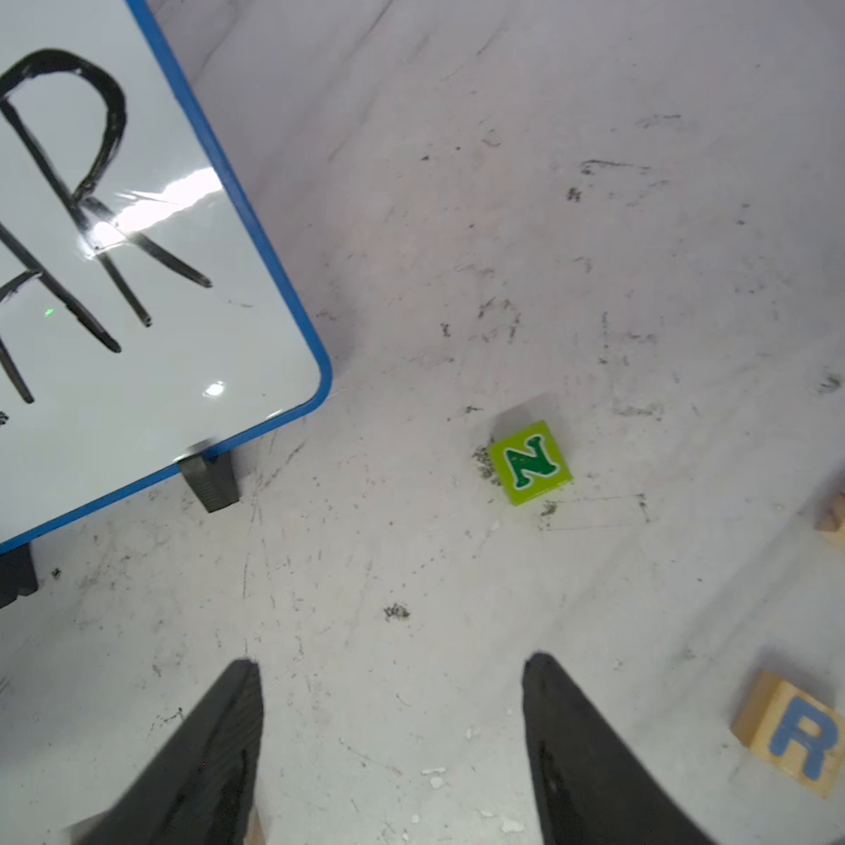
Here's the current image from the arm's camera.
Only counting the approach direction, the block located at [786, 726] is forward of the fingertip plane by 6 centimetres.
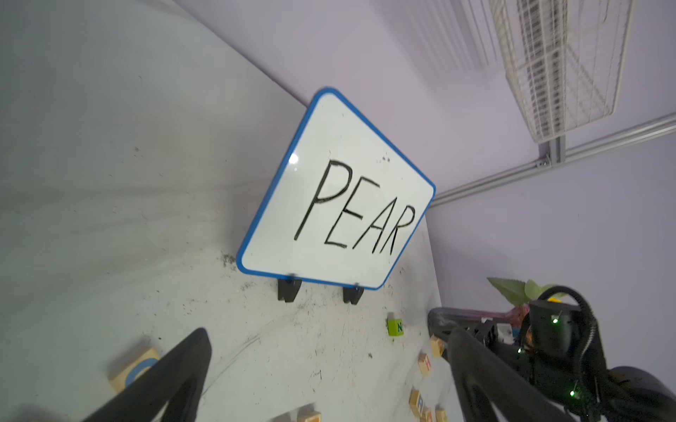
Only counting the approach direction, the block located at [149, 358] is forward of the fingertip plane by 6 centimetres.
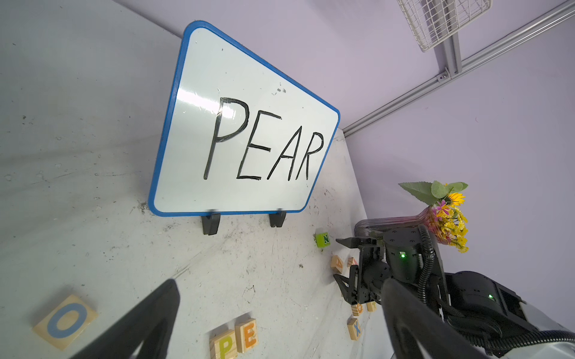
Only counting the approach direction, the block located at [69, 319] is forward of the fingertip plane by 4 centimetres.
